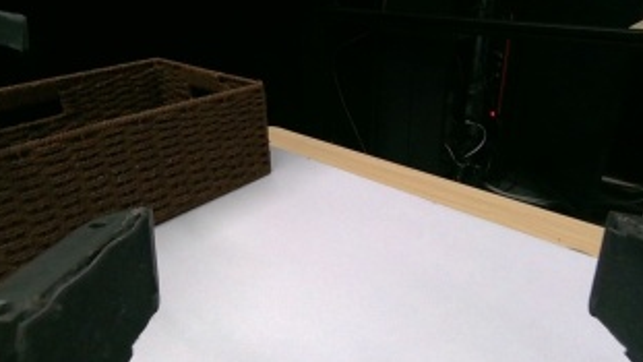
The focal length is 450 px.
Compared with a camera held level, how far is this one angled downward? about 26 deg
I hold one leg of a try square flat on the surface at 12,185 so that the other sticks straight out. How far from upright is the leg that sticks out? about 89 deg
